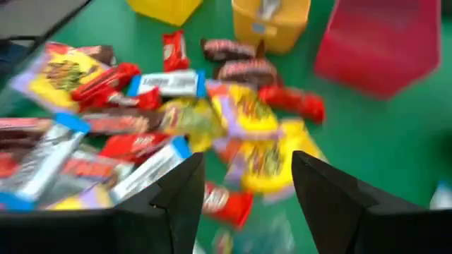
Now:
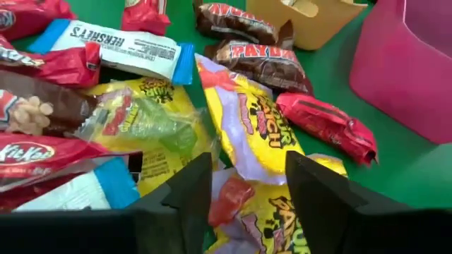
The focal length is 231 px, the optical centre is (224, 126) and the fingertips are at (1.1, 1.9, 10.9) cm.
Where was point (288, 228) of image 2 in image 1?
[261, 157]
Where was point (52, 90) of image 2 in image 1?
[146, 112]
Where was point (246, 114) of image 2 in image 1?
[236, 105]
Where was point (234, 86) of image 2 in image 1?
[228, 93]
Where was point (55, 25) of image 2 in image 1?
[134, 79]
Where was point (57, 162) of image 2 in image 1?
[155, 142]
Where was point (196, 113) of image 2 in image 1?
[210, 110]
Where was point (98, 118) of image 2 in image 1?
[166, 121]
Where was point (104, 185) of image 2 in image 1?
[177, 148]
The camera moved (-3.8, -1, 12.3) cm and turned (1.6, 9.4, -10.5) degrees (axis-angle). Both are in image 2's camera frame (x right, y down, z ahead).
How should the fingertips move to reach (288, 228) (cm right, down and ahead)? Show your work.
Match in image 1: (261, 157)
Lens distortion: small
Corrected for the turn = (261, 157) rotated by (-1.6, -9.4, 10.5) degrees = (216, 166)
Disparity in x = 216 - 288 = -72 px
Pixels from centre = 216 - 224 = -8 px
Depth = (focal length * move right - pixels from centre * move ahead) / disparity = (231 * (-3.8) - (-8) * 12.3) / (-72) = (-877.8 - (-98.4)) / (-72) = -779.4 / (-72) = 10.8 cm
Right of the camera = (x - centre x) * depth / focal length = (288 - 224) * 10.8 / 231 = 3.0 cm
Down from the camera = (y - centre y) * depth / focal length = (228 - 126) * 10.8 / 231 = 4.8 cm
Offset = (right, down, depth) - fingertips = (3.0, 4.8, 10.8) - (1.1, 1.9, 10.9) = (1.9, 2.9, -0.1) cm
Between the fingers? no
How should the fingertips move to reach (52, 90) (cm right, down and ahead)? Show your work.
Match in image 1: (146, 112)
Lens distortion: small
Corrected for the turn = (146, 112) rotated by (-1.6, -9.4, 10.5) degrees = (105, 99)
Disparity in x = 105 - 52 = 53 px
Pixels from centre = 105 - 224 = -119 px
Depth = (focal length * move right - pixels from centre * move ahead) / disparity = (231 * (-3.8) - (-119) * 12.3) / 53 = (-877.8 - (-1463.7)) / 53 = 585.9 / 53 = 11.1 cm
Right of the camera = (x - centre x) * depth / focal length = (52 - 224) * 11.1 / 231 = -8.3 cm
Down from the camera = (y - centre y) * depth / focal length = (90 - 126) * 11.1 / 231 = -1.7 cm
Offset = (right, down, depth) - fingertips = (-8.3, -1.7, 11.1) - (1.1, 1.9, 10.9) = (-9.4, -3.6, 0.2) cm
Between the fingers? no
